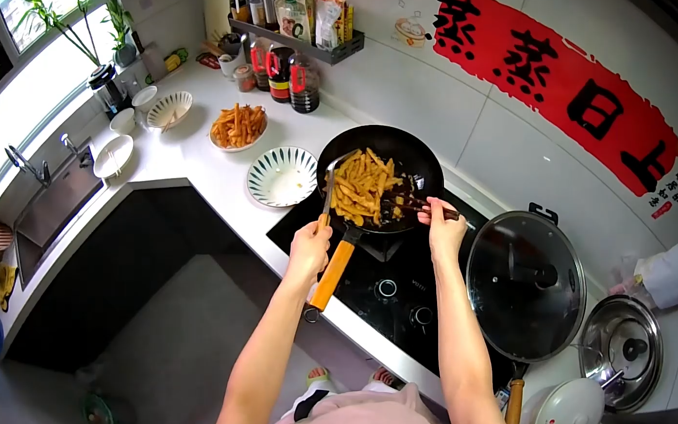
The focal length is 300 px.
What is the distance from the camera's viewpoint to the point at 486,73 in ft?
1.834

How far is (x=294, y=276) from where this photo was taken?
1.402ft

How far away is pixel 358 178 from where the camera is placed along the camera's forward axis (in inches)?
27.99

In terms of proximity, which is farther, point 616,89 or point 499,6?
point 499,6

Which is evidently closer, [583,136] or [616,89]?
[616,89]

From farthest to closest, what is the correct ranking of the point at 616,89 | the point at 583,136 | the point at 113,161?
the point at 113,161, the point at 583,136, the point at 616,89

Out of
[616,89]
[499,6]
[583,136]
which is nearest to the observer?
[616,89]

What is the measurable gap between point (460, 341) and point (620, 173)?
518mm

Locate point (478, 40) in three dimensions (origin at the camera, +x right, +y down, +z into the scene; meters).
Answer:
(0.297, -0.367, 0.512)

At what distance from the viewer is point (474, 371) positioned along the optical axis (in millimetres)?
356

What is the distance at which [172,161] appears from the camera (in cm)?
92.1

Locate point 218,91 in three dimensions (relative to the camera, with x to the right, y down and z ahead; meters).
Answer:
(-0.489, -0.487, 1.073)

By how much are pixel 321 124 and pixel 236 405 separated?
853 mm

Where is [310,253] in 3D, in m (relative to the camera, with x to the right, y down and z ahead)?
(-0.042, 0.061, 0.445)

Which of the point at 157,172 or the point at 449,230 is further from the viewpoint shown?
the point at 157,172

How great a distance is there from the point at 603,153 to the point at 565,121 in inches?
4.48

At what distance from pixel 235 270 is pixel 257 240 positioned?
854 mm

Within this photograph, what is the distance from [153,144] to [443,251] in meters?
1.048

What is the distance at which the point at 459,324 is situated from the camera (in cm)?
41.0

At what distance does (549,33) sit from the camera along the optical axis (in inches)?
15.28

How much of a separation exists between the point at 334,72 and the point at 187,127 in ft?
1.859

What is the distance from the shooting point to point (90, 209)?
0.848m

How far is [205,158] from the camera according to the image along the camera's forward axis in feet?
3.027
